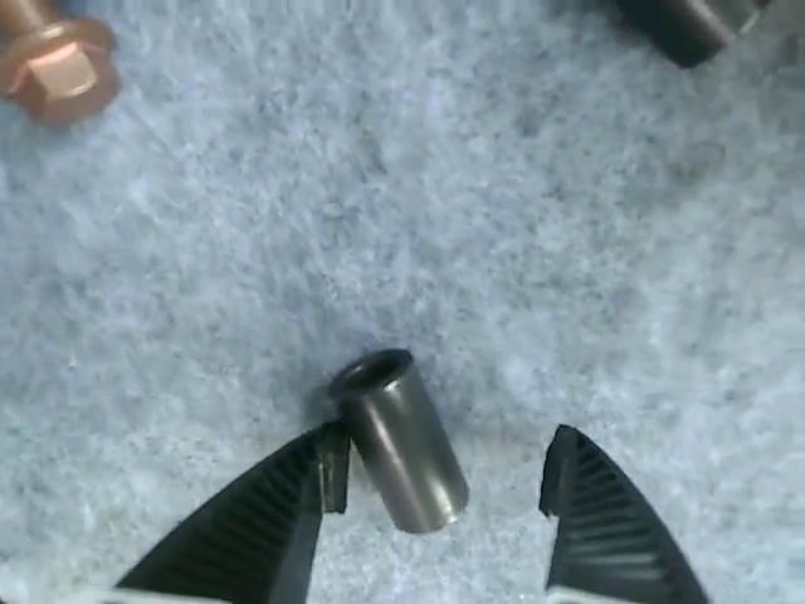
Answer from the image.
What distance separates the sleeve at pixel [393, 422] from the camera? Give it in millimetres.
That's 113 mm.

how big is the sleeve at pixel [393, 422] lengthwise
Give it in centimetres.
It's about 4.0 cm long.

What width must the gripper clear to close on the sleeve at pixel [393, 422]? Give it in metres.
Around 0.018 m, I'd say.

